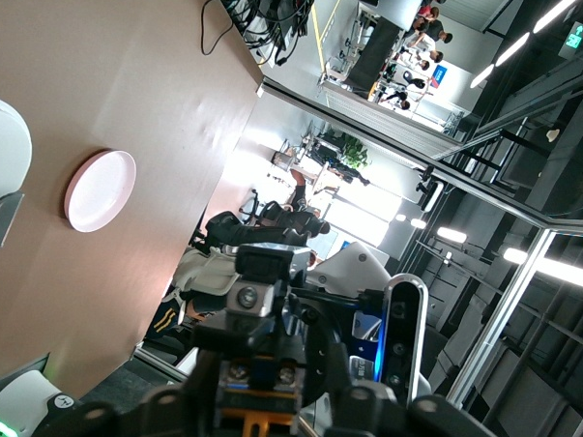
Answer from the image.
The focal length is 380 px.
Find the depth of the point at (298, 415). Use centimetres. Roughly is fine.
12 cm.
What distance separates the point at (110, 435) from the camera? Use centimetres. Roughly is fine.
11 cm.
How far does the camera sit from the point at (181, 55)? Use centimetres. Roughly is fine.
85 cm.
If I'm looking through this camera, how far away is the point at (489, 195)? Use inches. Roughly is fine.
52 in.
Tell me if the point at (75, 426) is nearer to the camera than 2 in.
No.
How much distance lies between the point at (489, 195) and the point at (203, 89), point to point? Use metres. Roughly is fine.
1.02 m.
